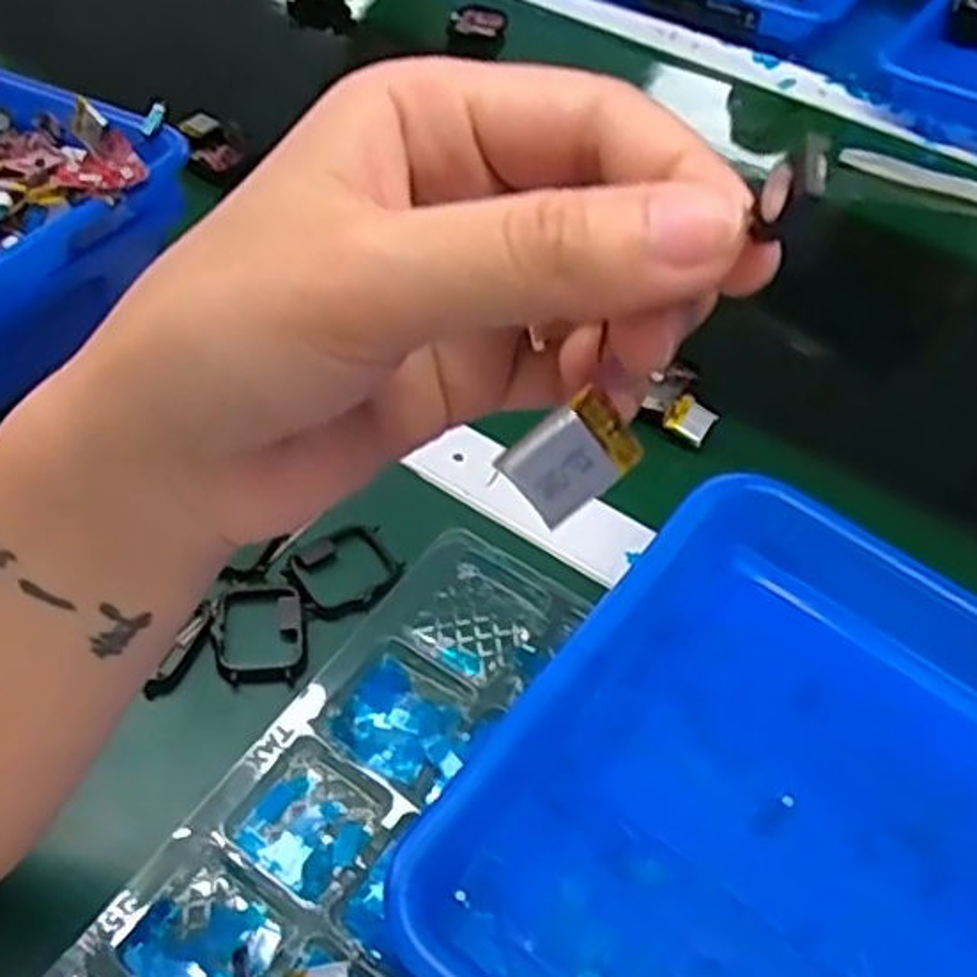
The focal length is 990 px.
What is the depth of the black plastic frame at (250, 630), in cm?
39.8
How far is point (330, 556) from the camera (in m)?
0.41
